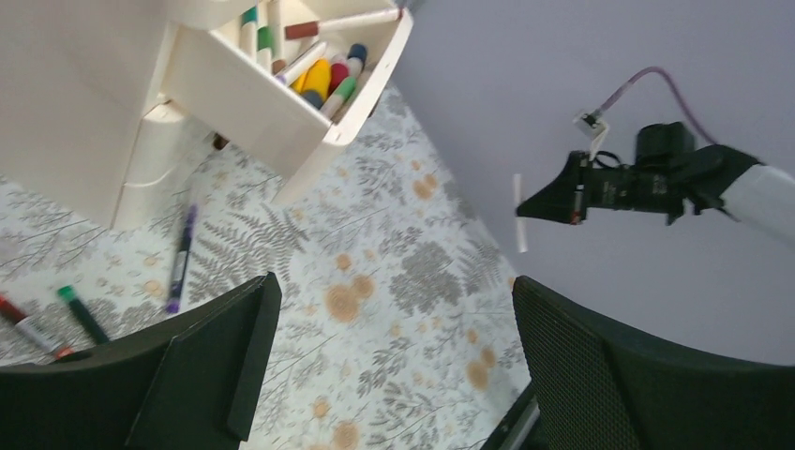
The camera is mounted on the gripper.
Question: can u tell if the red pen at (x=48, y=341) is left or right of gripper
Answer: left

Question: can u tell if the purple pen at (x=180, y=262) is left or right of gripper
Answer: left

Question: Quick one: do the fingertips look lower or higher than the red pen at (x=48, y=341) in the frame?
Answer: higher

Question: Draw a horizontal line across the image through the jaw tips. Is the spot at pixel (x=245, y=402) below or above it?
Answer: below

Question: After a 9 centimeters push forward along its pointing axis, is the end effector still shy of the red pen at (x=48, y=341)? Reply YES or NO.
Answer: NO

